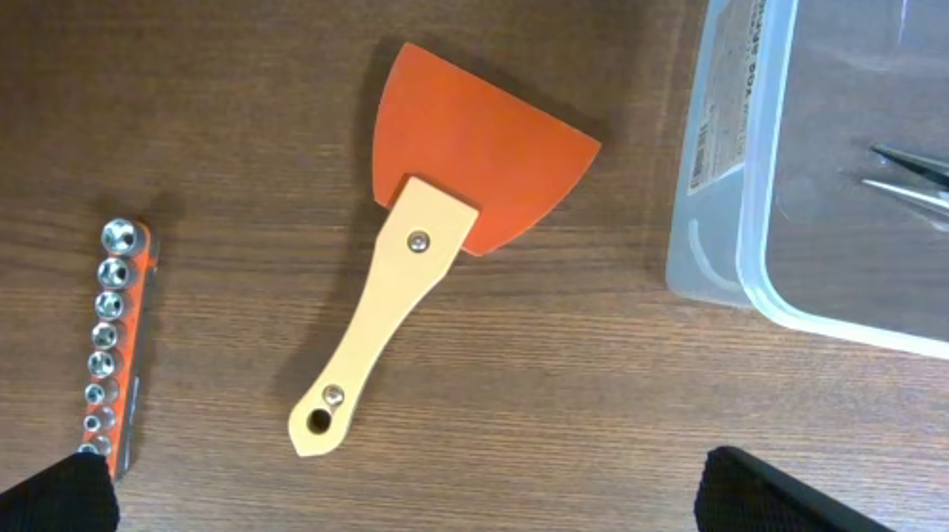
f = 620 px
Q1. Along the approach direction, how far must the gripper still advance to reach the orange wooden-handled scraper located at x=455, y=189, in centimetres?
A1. 18.7 cm

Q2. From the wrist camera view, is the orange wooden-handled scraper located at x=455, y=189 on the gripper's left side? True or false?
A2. false

